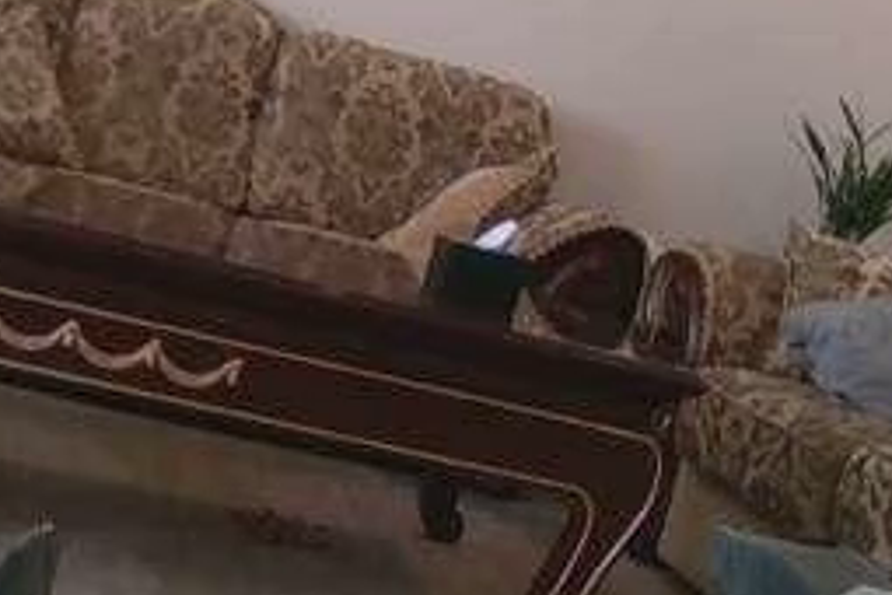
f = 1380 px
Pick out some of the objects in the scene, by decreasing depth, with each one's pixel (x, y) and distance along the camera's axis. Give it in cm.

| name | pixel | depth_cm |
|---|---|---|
| floral cushion | [355, 134] | 352.6 |
| floral cushion | [330, 260] | 208.4 |
| floral cushion | [152, 215] | 205.6 |

